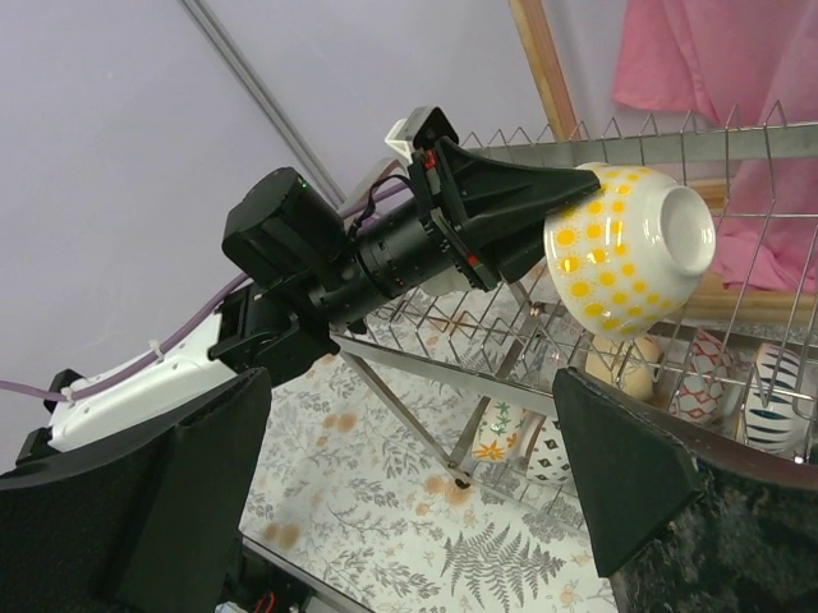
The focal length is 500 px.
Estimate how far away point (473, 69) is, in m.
0.789
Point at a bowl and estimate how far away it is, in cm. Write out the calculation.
Position in the image: (626, 243)
Opposite edges: (580, 323), (667, 177)
Apparent size = √((667 - 580)² + (323 - 177)²) = 170 px
Actual size ≈ 9.9 cm
Distance from the camera = focal length · actual size / apparent size = 500 · 9.9 / 170 = 29.1 cm
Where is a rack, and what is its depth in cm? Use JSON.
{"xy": [422, 365], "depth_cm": 38.2}
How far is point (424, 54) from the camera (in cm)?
80.4
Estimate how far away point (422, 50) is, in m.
0.801
